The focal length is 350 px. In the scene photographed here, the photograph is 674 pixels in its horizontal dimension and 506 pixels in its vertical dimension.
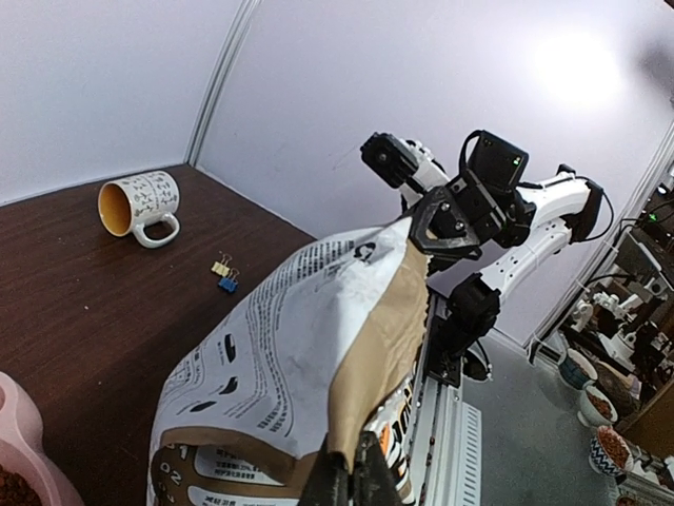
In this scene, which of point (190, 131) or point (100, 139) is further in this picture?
point (190, 131)

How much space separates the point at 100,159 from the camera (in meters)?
0.59

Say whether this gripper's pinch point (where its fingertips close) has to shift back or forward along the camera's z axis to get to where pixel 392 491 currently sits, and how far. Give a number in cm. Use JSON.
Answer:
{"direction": "back", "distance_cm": 3.0}

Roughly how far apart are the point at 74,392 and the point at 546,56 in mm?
948

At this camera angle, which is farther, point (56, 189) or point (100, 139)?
point (100, 139)

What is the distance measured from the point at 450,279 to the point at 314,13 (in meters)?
0.71

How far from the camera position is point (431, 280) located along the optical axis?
2.723ft

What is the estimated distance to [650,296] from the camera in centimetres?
66.7

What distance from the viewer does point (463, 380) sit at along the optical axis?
577 millimetres

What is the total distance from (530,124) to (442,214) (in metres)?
0.52

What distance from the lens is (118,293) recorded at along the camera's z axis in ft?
1.30

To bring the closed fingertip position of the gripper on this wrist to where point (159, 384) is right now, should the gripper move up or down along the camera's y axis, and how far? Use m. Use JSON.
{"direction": "down", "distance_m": 0.076}

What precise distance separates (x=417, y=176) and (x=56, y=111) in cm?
60.7

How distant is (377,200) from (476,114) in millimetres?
294

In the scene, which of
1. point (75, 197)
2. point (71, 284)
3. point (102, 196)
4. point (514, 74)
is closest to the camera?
point (71, 284)

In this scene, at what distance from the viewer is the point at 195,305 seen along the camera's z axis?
0.45m

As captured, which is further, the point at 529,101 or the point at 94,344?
the point at 529,101

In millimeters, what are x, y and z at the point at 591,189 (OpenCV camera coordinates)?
(412, -125, 491)

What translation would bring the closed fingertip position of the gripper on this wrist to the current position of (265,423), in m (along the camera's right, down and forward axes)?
(-0.032, 0.008, 0.031)

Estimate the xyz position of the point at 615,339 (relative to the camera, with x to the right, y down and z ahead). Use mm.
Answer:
(1027, 291, 1066)

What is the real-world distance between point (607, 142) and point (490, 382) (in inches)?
22.40

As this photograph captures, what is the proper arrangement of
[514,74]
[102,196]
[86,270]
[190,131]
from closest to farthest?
[86,270]
[102,196]
[514,74]
[190,131]

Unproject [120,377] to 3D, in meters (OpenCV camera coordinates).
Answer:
(-0.237, 0.120, 0.307)

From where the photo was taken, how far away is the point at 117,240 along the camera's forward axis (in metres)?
0.48

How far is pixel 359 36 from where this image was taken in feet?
2.23

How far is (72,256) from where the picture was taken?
0.40 metres

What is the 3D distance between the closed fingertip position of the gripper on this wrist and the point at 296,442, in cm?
3.0
